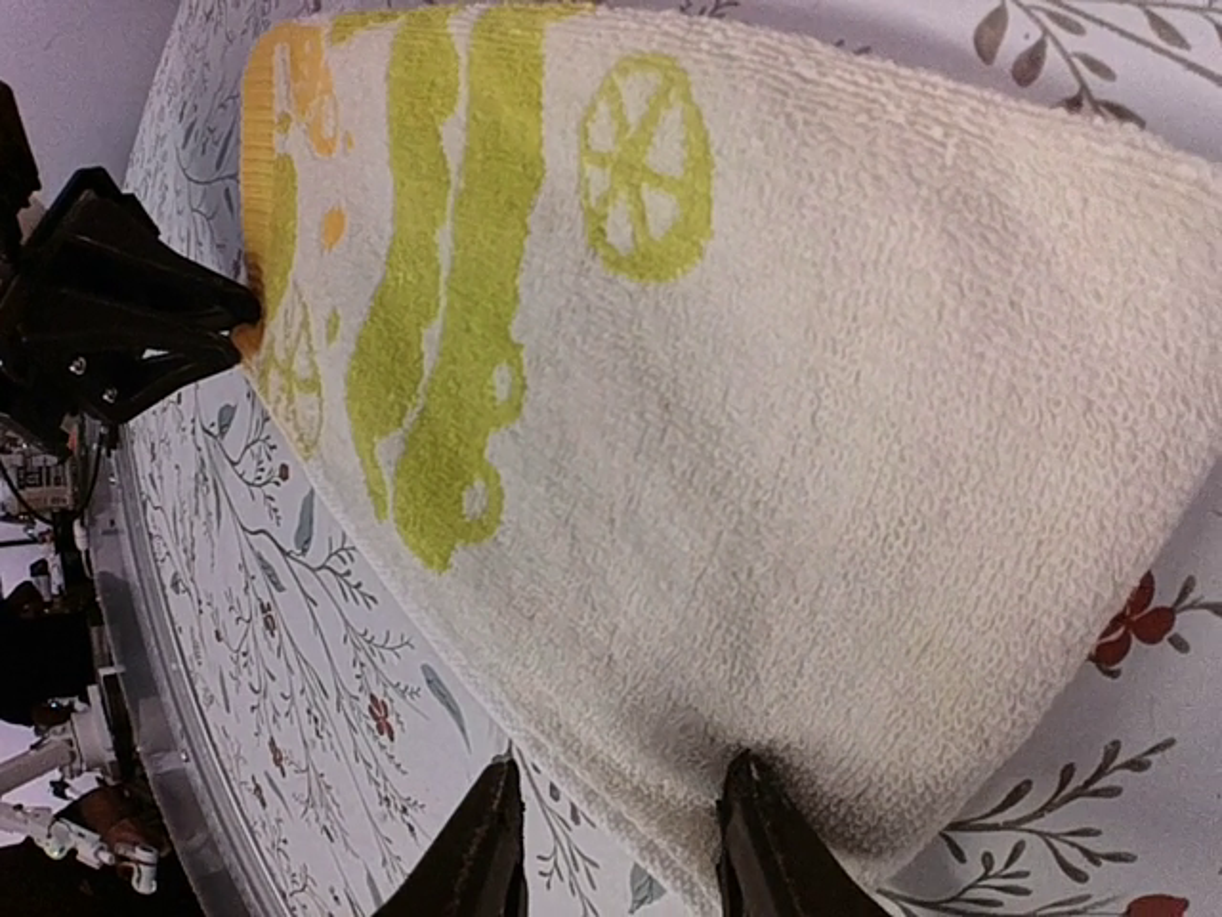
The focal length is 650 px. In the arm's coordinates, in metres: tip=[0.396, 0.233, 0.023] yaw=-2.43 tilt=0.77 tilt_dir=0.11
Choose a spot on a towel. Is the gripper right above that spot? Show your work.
Towel: at (749, 381)
Where the gripper would land: (648, 770)
Gap right in the image ≈ 0.019 m
Gap up in the image ≈ 0.062 m
Image right, in the arm's axes = (cos(yaw), sin(yaw)) = (cos(-2.43), sin(-2.43)) = (-0.757, -0.653)
Image up, in the arm's axes = (-sin(yaw), cos(yaw)) = (0.653, -0.757)
Move = gap right × image right + gap up × image up = 0.019 × (-0.757, -0.653) + 0.062 × (0.653, -0.757) = (0.026, -0.059) m
New position = tip + move = (0.396, 0.233) + (0.026, -0.059) = (0.422, 0.174) m
Distance to move = √(0.026² + (-0.059)²) = 0.064 m
Lined up (within 0.02 m)? 0.064 ≥ 0.02, so no
